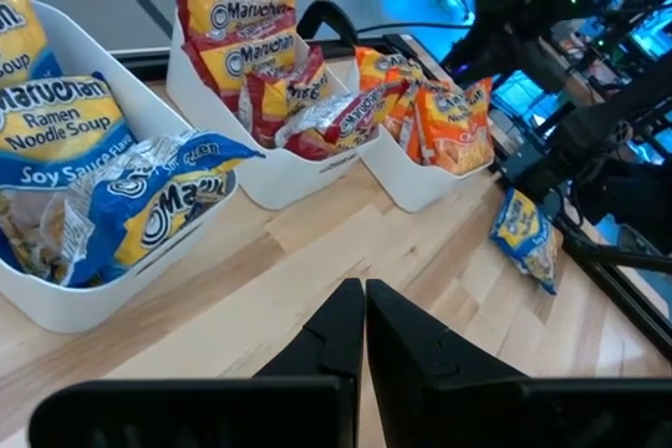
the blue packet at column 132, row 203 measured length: 10.6 centimetres
